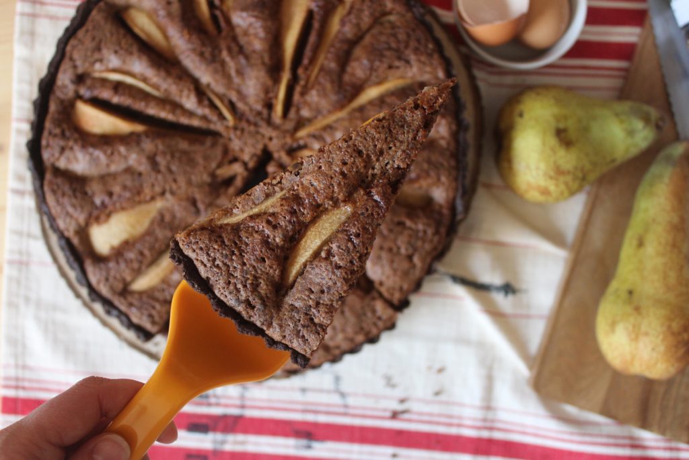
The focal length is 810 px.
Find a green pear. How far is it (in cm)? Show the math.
Pixel: (568, 140)
Endpoints: (497, 155), (661, 119)
Apparent size = √((661 − 497)² + (155 − 119)²) = 168 px
True size ≈ 9.1 cm
Depth = focal length × true size ÷ apparent size = 810 × 9.1 ÷ 168 = 43.9 cm
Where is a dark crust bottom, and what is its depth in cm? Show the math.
Pixel: (224, 307)
Endpoints: (170, 254), (304, 368)
Apparent size = √((304 − 170)² + (368 − 254)²) = 176 px
True size ≈ 7.5 cm
Depth = focal length × true size ÷ apparent size = 810 × 7.5 ÷ 176 = 34.5 cm
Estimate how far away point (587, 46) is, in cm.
47.5
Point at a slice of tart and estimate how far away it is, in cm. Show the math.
Pixel: (305, 230)
Endpoints: (223, 314), (452, 81)
Apparent size = √((452 − 223)² + (314 − 81)²) = 327 px
True size ≈ 14.0 cm
Depth = focal length × true size ÷ apparent size = 810 × 14.0 ÷ 327 = 34.7 cm
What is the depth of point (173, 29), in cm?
42.0
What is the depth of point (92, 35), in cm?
42.0
